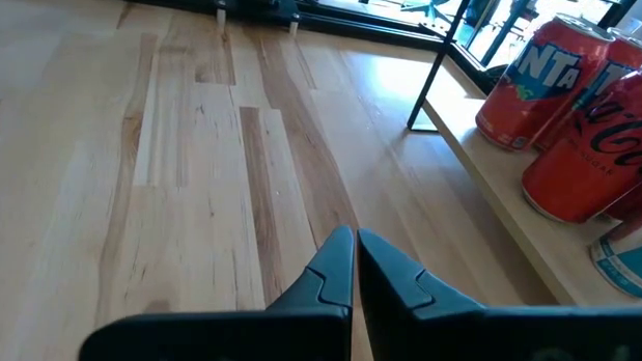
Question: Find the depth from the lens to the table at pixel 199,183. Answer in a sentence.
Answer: The table at pixel 199,183 has a depth from the camera of 277 mm.

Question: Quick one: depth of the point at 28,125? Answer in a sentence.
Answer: From the viewpoint of this photo, the point at 28,125 is 274 mm away.

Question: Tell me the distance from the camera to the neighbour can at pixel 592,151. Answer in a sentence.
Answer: The distance from the camera to the neighbour can at pixel 592,151 comes out to 243 mm.

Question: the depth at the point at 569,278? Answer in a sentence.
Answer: The point at 569,278 sits 245 mm from the camera.

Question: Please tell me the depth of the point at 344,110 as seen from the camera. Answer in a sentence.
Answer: The point at 344,110 has a depth from the camera of 410 mm.

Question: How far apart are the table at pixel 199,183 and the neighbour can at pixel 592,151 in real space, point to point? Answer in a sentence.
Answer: The vector from the table at pixel 199,183 to the neighbour can at pixel 592,151 has a length of 305 mm.

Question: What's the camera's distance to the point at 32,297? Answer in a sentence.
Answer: The point at 32,297 appears at a camera distance of 192 mm.

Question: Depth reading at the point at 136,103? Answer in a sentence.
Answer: Seen from the camera, the point at 136,103 lies at a depth of 324 mm.

